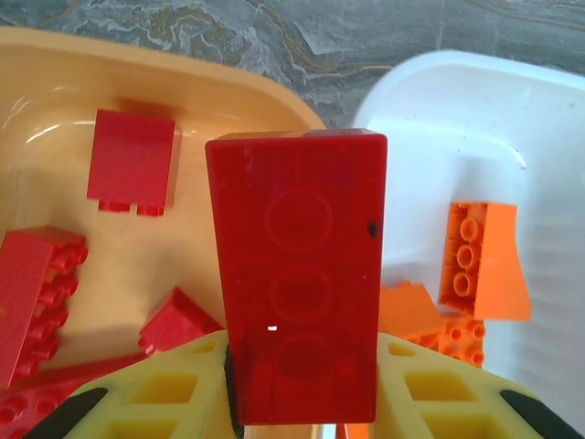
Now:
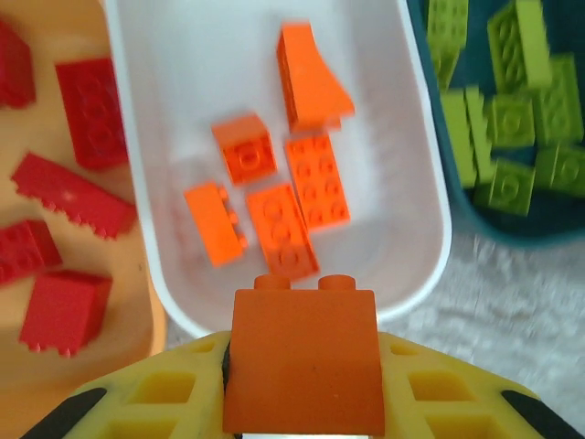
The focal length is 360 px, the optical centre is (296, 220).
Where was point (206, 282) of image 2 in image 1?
out of view
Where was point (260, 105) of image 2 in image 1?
[418, 264]
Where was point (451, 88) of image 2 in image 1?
out of view
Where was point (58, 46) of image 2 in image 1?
hidden
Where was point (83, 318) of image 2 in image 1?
out of view
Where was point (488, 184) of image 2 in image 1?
out of view
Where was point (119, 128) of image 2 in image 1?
hidden
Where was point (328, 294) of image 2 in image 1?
moved
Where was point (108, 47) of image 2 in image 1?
hidden
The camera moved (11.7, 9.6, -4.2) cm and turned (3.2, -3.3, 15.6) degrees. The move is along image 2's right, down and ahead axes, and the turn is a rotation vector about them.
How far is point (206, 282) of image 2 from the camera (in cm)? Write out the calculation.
In image 1: out of view, so can't triangulate
Depth by eye ≈ 23.3 cm
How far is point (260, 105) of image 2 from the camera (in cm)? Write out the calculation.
In image 1: (418, 264)
Lens distortion: small
Corrected for the turn = (418, 264) rotated by (-3.2, 3.3, -15.6) degrees = (453, 247)
Disparity in x = 453 - 260 = 193 px
Pixels from centre = 453 - 296 = 157 px
Depth = (focal length * move right - pixels from centre * move ahead) / disparity = (360 * 11.7 - 157 * (-4.2)) / 193 = (4212 - (-659.4)) / 193 = 4871.4 / 193 = 25.2 cm
